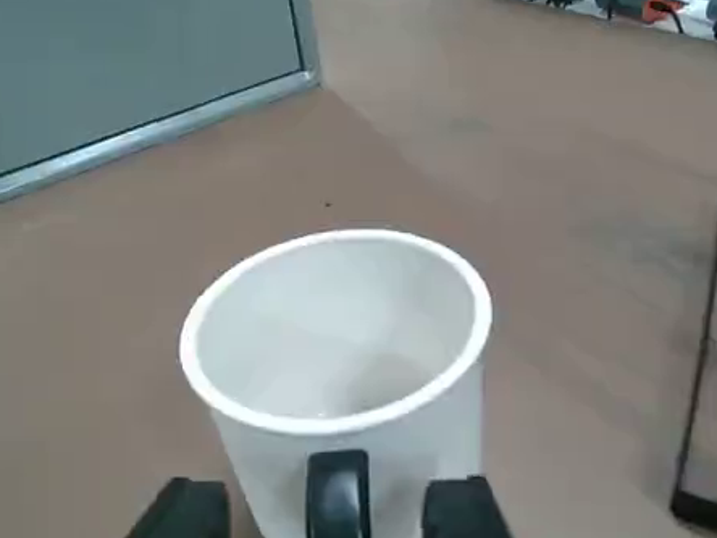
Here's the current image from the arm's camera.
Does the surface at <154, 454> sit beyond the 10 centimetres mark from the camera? yes
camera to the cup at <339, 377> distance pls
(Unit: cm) 25.1 centimetres
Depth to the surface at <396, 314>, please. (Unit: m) 0.233 metres
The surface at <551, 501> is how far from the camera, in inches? 8.7 inches
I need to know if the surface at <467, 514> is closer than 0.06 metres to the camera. no
